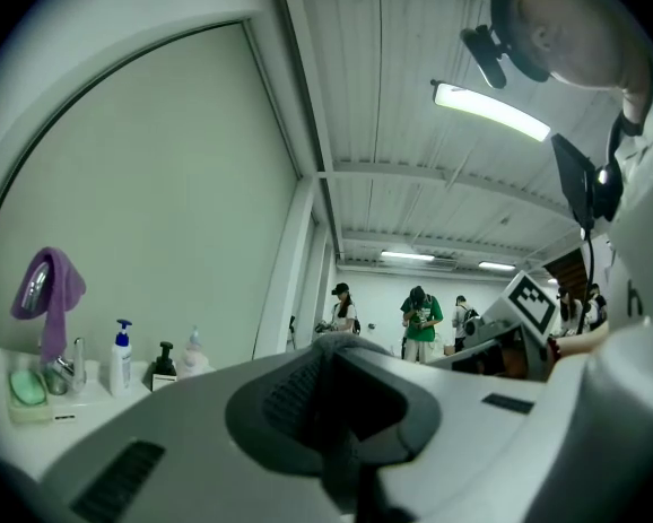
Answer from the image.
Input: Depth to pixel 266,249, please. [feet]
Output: about 4.4 ft
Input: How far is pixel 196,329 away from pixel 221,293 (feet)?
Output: about 1.6 ft
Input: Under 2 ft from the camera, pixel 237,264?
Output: no
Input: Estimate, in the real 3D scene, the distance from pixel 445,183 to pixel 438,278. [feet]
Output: about 9.6 ft
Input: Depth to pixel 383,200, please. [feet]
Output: about 8.1 ft
